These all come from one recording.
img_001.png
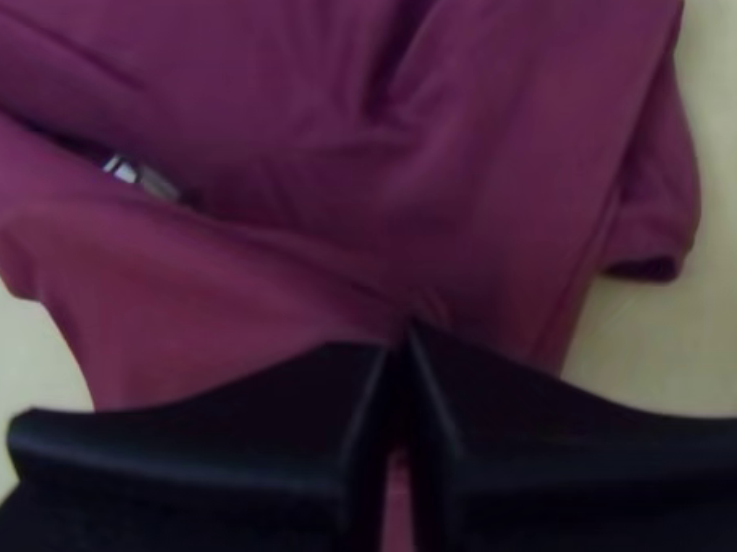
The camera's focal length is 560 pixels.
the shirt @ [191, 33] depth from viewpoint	8 inches
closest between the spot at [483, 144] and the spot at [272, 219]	the spot at [483, 144]
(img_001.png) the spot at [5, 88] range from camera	9 inches
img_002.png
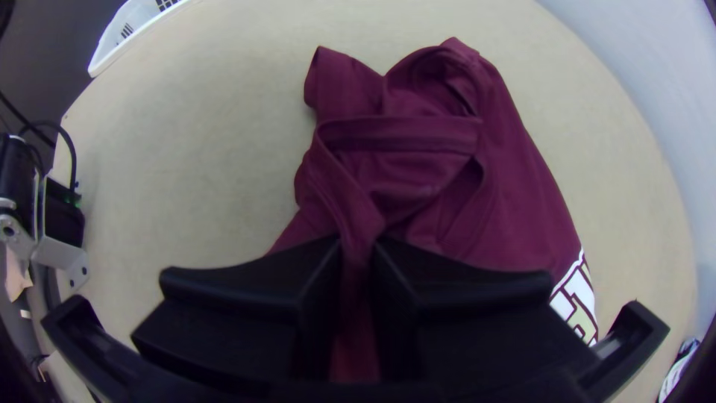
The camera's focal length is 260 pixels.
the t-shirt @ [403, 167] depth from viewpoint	5 inches
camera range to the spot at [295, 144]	6 inches
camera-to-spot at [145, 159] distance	6 inches
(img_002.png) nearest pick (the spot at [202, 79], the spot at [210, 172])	the spot at [210, 172]
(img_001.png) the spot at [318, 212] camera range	8 inches
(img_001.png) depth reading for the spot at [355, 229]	7 inches
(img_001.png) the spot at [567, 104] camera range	7 inches
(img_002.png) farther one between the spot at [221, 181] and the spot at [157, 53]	the spot at [157, 53]
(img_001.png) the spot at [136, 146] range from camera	8 inches
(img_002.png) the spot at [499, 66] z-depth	8 inches
